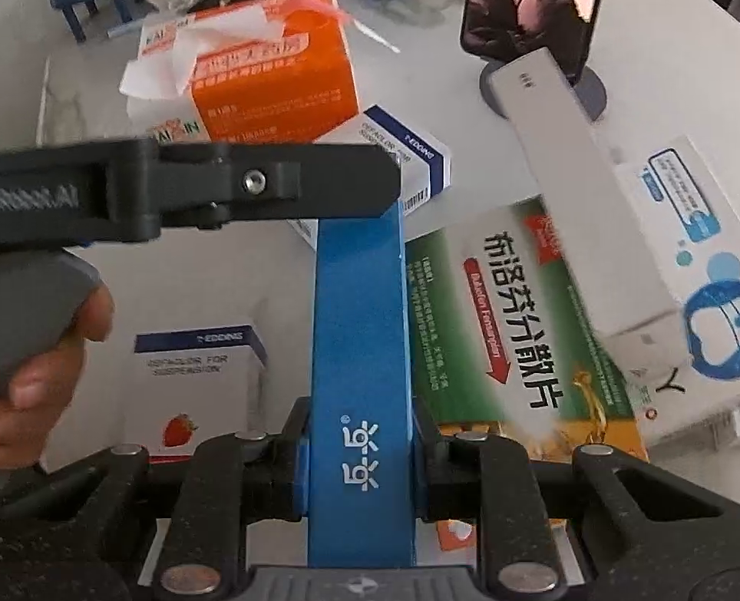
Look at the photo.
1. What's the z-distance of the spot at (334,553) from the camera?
10.5 centimeters
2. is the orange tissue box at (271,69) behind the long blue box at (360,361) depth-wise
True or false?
true
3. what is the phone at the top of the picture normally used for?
calls, messages and apps
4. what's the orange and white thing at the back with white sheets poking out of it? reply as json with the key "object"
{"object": "tissue box"}
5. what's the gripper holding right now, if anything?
a long blue box
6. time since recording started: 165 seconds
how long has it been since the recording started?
it's been 165 seconds since the recording started.
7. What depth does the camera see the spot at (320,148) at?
13.3 centimeters
